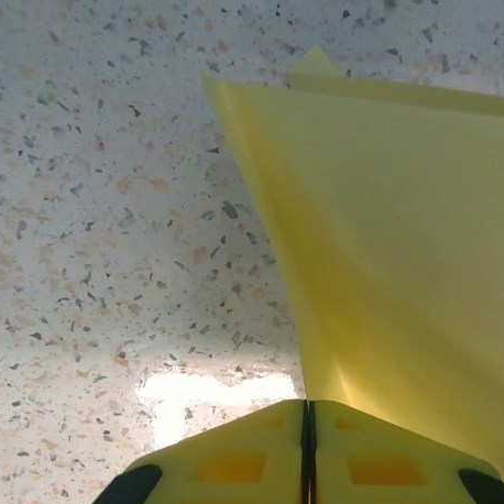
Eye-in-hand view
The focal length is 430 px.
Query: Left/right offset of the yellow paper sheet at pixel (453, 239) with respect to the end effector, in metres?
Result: 0.040 to the right
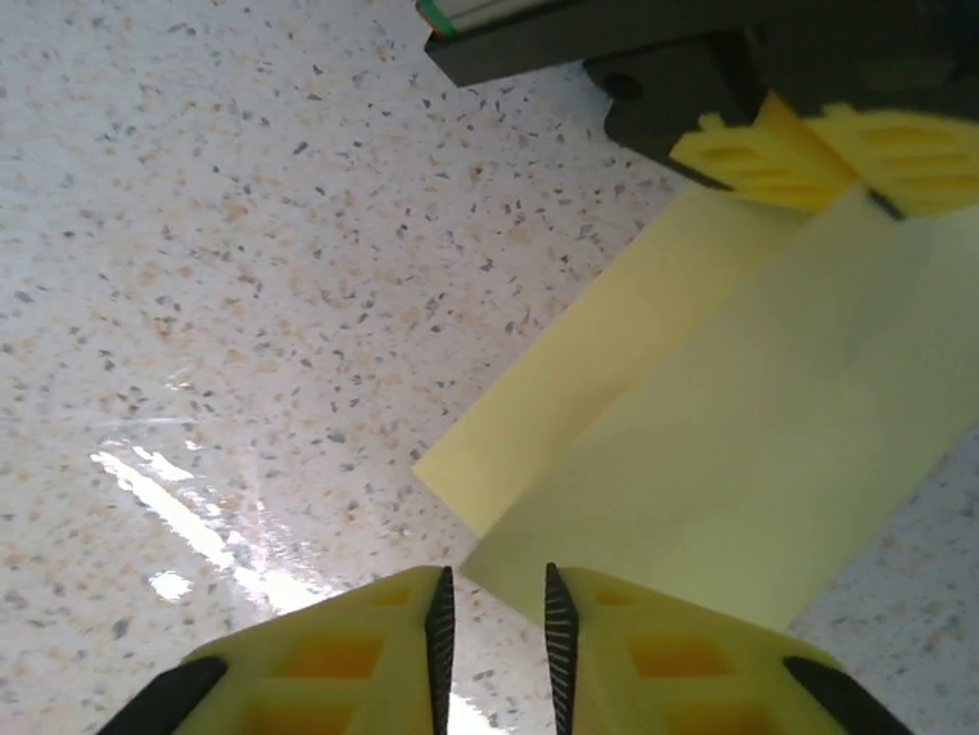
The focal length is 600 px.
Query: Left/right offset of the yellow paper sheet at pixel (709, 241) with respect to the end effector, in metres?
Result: 0.056 to the right
